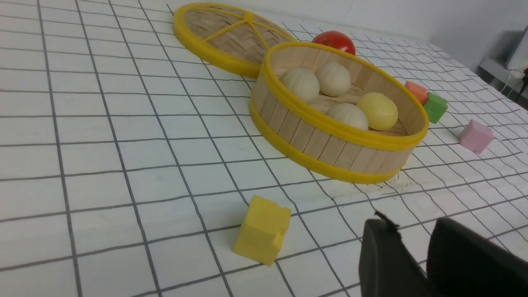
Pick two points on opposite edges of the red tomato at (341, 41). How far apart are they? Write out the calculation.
Real size ~ 5.9 cm
Opposite edges: (318, 34), (354, 46)
Apparent size = sqrt((354 - 318)**2 + (46 - 34)**2) = 38 px
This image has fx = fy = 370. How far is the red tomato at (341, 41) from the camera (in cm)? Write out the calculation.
Distance from the camera = focal length * real size / apparent size = 370 * 5.9 / 38 = 57.4 cm
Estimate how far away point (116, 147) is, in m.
0.34
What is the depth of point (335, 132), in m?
0.39
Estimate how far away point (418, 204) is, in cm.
43.7
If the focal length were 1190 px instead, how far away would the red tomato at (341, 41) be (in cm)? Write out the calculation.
Distance from the camera = focal length * real size / apparent size = 1190 * 5.9 / 38 = 184.8 cm
